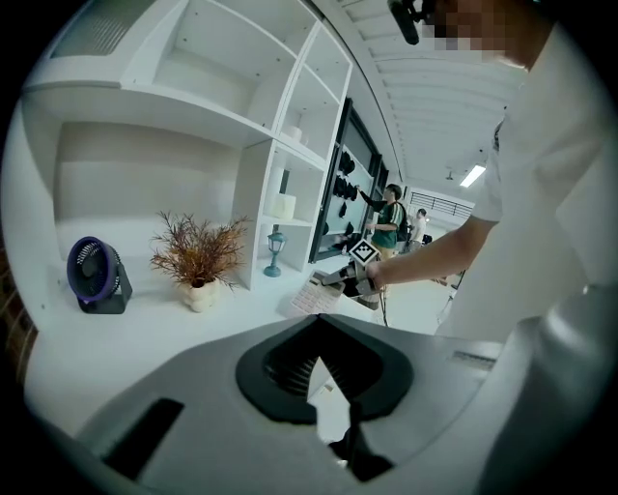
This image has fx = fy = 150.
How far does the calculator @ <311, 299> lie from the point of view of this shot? 414 mm
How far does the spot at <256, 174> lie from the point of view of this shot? 422 mm
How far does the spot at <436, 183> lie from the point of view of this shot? 3474 mm
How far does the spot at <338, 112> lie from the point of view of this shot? 515 mm
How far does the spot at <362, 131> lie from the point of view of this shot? 1998 mm
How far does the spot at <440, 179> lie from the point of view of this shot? 3138 mm
